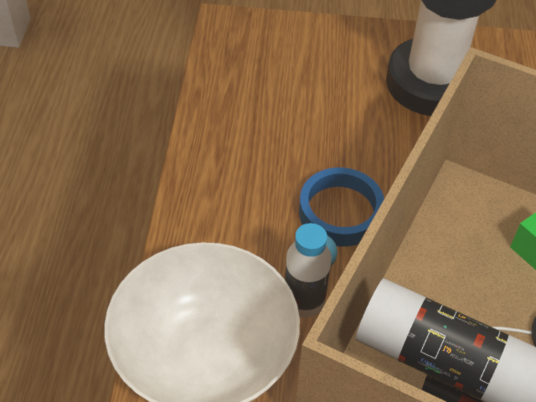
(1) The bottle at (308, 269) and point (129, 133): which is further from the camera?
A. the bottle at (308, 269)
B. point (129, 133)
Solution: B. point (129, 133)
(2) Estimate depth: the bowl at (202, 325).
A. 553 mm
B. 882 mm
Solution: B. 882 mm
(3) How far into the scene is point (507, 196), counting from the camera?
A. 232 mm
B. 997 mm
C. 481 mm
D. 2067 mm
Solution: B. 997 mm
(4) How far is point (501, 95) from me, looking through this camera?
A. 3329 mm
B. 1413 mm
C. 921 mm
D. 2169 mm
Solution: C. 921 mm
